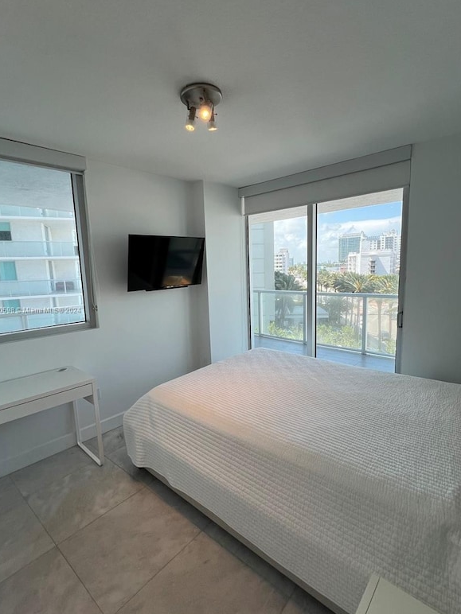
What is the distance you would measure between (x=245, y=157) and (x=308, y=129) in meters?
0.67

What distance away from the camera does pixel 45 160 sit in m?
2.30

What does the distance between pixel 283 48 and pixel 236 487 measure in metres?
2.06

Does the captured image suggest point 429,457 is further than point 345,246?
No

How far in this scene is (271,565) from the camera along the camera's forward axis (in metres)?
1.48

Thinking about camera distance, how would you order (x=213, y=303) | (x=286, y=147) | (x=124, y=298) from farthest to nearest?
(x=213, y=303) > (x=124, y=298) > (x=286, y=147)

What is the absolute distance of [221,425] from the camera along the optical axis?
1.64m

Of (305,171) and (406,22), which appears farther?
(305,171)

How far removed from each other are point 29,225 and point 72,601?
242cm

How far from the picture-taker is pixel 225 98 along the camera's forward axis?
1669 millimetres

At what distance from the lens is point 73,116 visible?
183cm

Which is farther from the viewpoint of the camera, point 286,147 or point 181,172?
point 181,172

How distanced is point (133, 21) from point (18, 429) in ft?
8.79

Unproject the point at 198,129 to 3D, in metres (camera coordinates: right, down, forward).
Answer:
(-0.22, -1.22, 2.02)

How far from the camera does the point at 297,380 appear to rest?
220 centimetres

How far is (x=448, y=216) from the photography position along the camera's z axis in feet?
7.66

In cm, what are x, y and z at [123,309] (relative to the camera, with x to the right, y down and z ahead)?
(-106, 3, 290)

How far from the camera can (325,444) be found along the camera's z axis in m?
1.39

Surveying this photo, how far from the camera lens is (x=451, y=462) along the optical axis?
1235mm

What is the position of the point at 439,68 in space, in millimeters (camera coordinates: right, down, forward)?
(1017, -1161, 1436)

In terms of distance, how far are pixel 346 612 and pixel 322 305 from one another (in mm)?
2946

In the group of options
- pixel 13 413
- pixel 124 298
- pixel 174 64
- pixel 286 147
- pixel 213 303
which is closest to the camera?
pixel 174 64

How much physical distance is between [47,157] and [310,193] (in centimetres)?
240
